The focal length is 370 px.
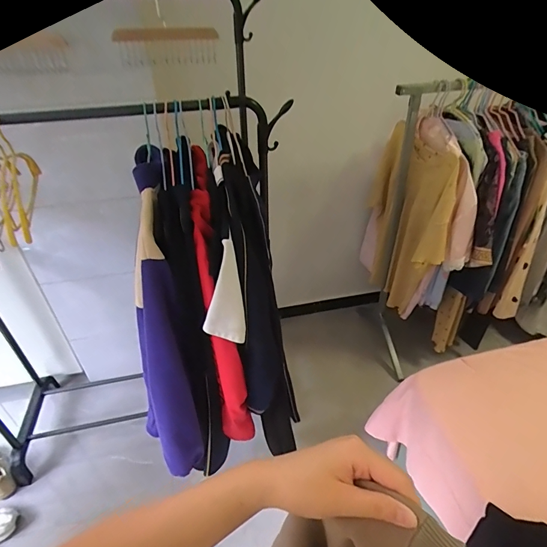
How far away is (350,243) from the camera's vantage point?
6.494 feet

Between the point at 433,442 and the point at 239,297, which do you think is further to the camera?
the point at 433,442

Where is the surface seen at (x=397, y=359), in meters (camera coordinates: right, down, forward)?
(0.572, 0.396, 1.697)

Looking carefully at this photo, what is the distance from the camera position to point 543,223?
1281mm

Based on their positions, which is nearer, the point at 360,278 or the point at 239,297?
the point at 239,297

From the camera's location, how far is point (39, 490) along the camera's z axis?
4.776 feet

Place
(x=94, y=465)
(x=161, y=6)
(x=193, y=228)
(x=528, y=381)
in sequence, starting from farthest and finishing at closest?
1. (x=94, y=465)
2. (x=528, y=381)
3. (x=161, y=6)
4. (x=193, y=228)

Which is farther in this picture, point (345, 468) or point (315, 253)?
point (315, 253)

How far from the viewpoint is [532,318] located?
1.687 meters

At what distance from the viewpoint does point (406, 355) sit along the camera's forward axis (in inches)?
67.83

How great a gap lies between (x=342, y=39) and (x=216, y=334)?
3.737ft

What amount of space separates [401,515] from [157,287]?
0.654 m

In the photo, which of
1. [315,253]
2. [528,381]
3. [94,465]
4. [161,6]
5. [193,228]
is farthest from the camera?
[315,253]

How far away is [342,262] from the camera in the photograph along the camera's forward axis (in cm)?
201.0

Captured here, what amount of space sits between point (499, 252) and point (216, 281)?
101.0 centimetres

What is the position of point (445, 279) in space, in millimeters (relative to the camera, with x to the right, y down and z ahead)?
(639, 23, 1365)

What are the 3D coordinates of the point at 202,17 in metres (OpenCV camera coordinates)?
(-0.180, -0.652, 0.933)

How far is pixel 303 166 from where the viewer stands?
1646 millimetres

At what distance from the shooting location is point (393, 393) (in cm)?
110.6

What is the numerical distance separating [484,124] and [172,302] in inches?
42.60

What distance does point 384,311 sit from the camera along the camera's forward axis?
1.724 metres

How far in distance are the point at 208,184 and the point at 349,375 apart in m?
1.289

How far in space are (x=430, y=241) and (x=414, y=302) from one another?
14.09 inches
